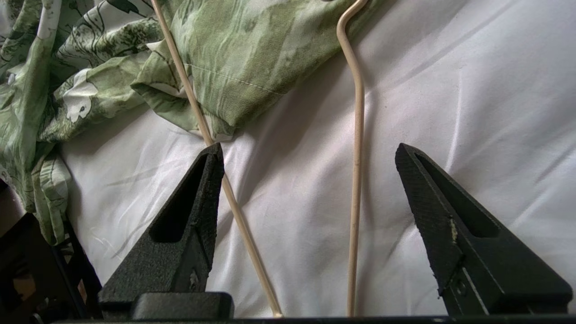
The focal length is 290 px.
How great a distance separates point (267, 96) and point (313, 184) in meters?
0.052

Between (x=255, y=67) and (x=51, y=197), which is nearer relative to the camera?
(x=255, y=67)

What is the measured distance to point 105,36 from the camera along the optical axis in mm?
222

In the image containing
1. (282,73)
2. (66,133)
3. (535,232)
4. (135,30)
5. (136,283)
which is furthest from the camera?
(66,133)

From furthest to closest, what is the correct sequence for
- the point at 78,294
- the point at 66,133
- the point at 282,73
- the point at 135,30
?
the point at 78,294
the point at 66,133
the point at 135,30
the point at 282,73

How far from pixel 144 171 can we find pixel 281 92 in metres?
0.147

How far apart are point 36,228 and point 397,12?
44.6cm

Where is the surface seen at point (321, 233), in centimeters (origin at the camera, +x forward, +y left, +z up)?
(15.5, -1.7, -3.8)

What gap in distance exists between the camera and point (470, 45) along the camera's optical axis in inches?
4.56

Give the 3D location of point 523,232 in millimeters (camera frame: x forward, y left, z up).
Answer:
(111, -91, -27)

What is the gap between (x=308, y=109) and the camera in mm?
152

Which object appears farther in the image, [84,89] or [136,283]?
[84,89]

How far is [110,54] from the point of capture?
0.742 feet

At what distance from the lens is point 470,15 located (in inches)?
4.54

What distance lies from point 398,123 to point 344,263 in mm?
76

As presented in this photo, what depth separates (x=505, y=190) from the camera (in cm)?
11.3

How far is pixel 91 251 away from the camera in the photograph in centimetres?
28.7

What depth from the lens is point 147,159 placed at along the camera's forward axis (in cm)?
22.8

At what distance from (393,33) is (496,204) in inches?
3.34

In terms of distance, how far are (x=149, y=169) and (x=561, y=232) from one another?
0.802 ft

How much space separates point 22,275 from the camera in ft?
1.159

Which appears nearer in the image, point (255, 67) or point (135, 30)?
point (255, 67)

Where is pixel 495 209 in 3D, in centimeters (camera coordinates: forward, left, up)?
(11.6, -8.3, -1.9)
